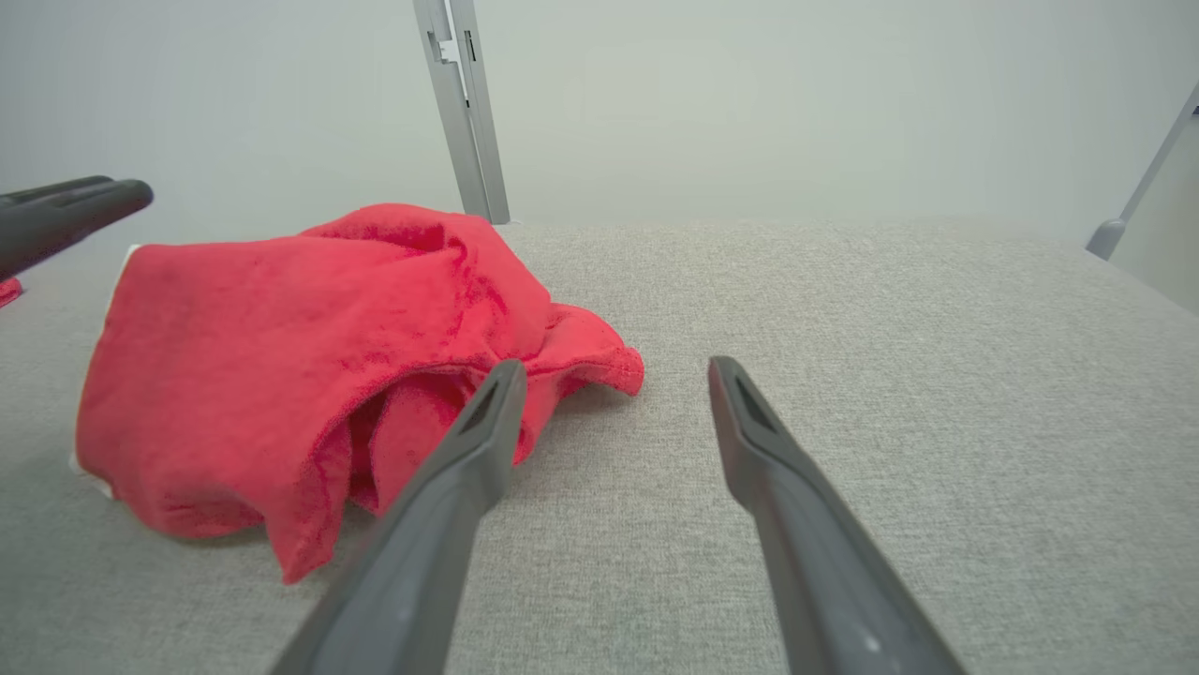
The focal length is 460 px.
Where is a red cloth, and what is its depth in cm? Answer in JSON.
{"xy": [297, 354], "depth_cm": 15.7}
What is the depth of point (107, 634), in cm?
15.5
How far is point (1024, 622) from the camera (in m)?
0.146
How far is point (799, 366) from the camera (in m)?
0.242
